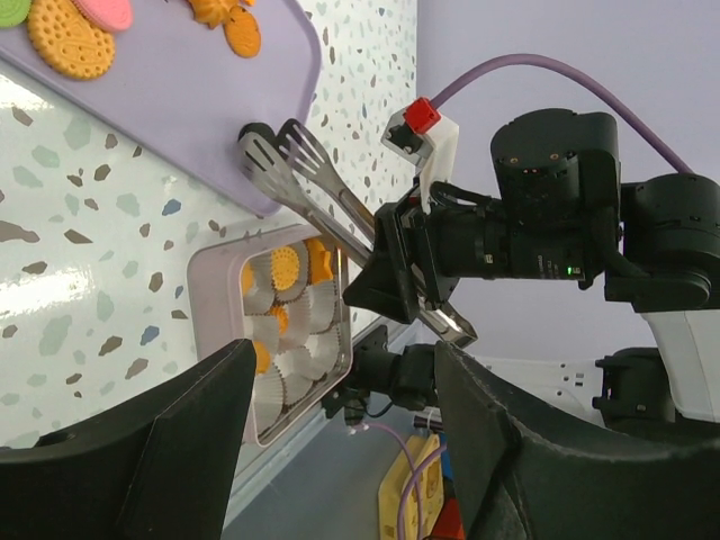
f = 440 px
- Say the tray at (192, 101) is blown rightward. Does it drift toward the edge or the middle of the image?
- The middle
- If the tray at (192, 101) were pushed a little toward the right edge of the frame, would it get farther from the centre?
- No
